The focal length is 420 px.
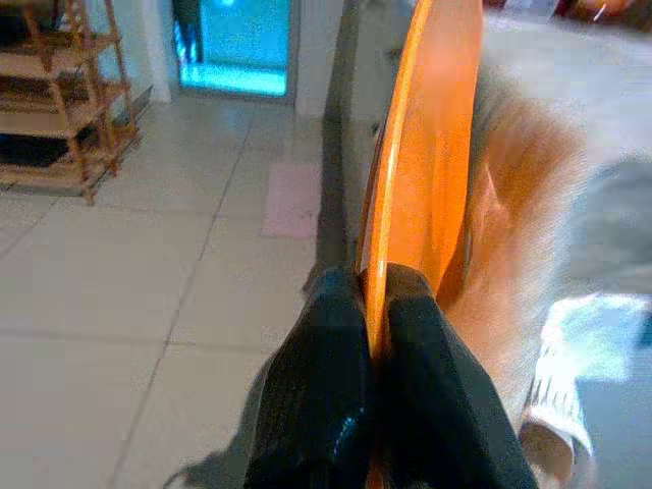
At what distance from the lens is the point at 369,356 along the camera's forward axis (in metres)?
0.065

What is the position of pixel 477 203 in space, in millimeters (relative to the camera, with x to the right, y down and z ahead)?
(80, -24, 223)

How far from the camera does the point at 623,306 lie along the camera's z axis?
24.4 cm

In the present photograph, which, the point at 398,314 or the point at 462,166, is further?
the point at 462,166

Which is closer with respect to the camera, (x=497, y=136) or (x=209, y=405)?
(x=497, y=136)

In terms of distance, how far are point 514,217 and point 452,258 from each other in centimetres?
3.6

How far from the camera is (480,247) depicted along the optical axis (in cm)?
20.7

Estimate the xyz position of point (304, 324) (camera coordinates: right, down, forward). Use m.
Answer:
(-0.004, 0.013, 0.068)

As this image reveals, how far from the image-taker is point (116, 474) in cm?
78.8

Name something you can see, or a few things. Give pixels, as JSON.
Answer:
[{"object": "plate", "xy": [424, 173]}]

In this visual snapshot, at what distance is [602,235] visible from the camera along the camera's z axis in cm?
20.1

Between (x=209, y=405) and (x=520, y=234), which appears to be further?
(x=209, y=405)

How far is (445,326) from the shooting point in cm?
6.8

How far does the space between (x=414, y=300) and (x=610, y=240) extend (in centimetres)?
18.4

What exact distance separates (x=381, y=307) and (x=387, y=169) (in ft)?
0.084

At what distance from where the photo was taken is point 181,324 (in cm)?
105.5

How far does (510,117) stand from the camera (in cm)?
23.7

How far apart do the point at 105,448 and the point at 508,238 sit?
2.990 feet
